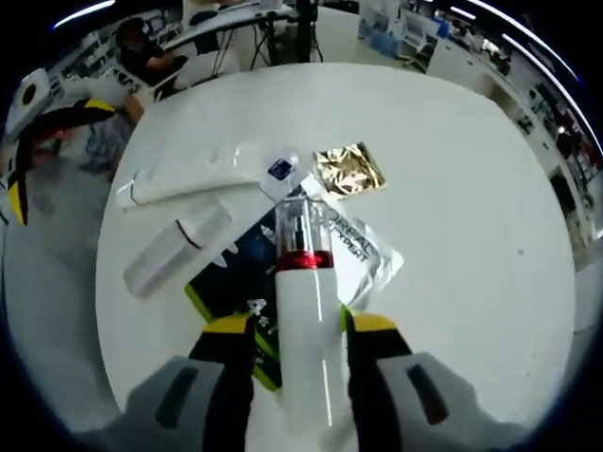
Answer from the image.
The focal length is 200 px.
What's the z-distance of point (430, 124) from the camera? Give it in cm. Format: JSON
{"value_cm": 24.1}
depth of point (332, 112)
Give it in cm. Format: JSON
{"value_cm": 24.0}
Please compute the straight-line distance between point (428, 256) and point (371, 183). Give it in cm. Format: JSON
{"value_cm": 9.3}
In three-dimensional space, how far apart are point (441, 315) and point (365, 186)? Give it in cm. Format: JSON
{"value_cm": 15.0}
